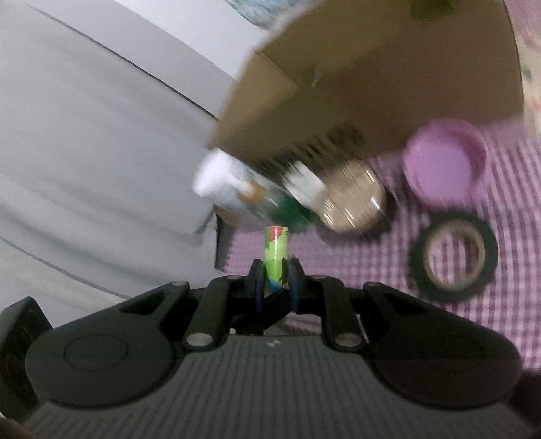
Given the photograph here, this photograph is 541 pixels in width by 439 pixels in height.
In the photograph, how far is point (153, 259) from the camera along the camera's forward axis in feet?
3.494

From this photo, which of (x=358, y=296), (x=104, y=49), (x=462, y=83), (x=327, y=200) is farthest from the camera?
(x=104, y=49)

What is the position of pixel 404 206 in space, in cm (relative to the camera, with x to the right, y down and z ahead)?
(12.2, -0.4, 21.7)

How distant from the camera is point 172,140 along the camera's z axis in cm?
115.0

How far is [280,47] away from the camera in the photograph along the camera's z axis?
34.6 centimetres

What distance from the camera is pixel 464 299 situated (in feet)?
0.464

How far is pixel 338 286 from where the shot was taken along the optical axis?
0.290 ft

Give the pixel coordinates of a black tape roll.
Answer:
(453,255)

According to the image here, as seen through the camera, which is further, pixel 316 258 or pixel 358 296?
pixel 316 258

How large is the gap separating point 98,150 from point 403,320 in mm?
1213

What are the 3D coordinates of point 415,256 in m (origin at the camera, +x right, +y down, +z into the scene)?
(0.116, 0.038, 0.185)

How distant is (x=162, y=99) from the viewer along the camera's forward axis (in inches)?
42.95

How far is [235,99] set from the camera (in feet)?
1.143

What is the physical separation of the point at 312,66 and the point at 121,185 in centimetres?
97.9

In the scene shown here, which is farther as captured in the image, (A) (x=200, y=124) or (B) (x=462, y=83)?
(A) (x=200, y=124)

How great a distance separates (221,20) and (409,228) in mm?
1336

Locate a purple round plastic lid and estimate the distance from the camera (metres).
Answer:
[443, 165], 0.193 metres

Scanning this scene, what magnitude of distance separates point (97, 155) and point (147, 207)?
348 mm

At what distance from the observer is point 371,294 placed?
0.256 feet
